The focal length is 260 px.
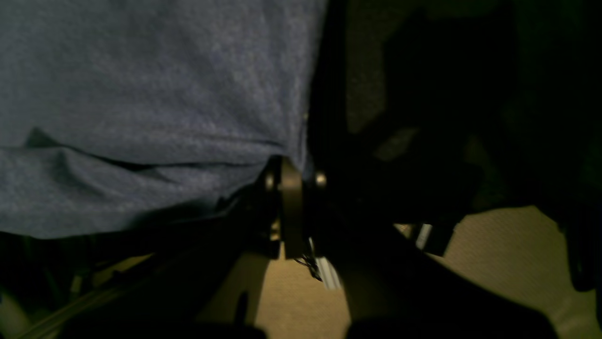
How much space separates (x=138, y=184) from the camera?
5.08 inches

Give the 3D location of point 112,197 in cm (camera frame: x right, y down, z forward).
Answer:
(-9.7, 1.4, 13.2)

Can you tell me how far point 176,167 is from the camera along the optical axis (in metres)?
0.127

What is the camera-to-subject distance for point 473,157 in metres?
0.130

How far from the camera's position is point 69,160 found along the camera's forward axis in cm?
13.4

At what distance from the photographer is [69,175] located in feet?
0.437

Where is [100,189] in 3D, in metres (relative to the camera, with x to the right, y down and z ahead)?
(-0.104, 0.010, 0.132)

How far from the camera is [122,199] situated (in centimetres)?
13.1

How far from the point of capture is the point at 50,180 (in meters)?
0.132

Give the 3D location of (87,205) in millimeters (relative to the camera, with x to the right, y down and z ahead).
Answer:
(-110, 18, 131)

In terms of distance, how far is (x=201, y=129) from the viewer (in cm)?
11.7

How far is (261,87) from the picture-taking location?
4.14 inches
